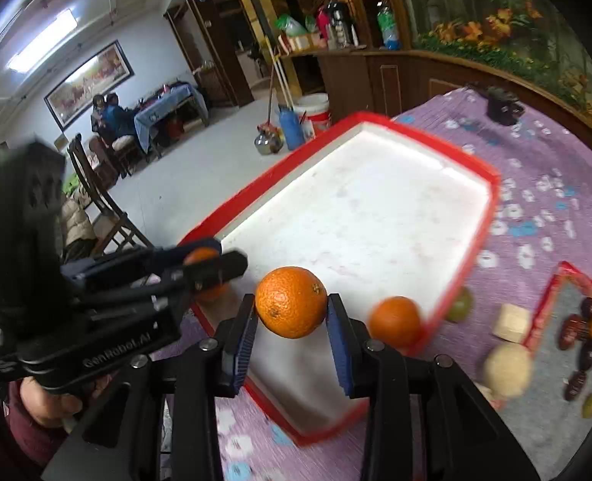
Out of the point at 262,46 and the green grape at 462,306, the one further from the camera is the point at 262,46.
The direct distance between the point at 134,79 and the green grape at 462,306 works out to 16.9 feet.
The camera's distance to the point at 114,188 comes out to 9.2 feet.
As far as I can tell, the point at 302,164 is 0.9 feet from the camera.
